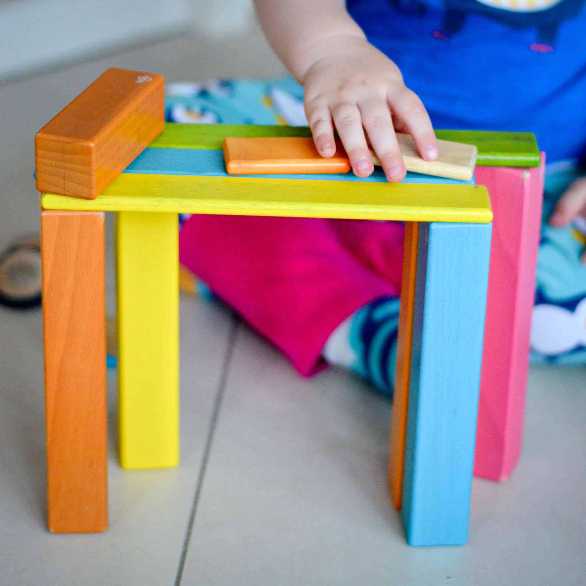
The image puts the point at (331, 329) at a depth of 0.769 meters.
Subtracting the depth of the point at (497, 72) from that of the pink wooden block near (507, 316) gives -0.170 meters.
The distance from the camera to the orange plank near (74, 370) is 0.591 meters.
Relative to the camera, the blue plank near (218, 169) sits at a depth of 0.587 meters.
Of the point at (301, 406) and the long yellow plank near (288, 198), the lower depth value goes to the long yellow plank near (288, 198).
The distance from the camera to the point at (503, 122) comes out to 0.824 meters.
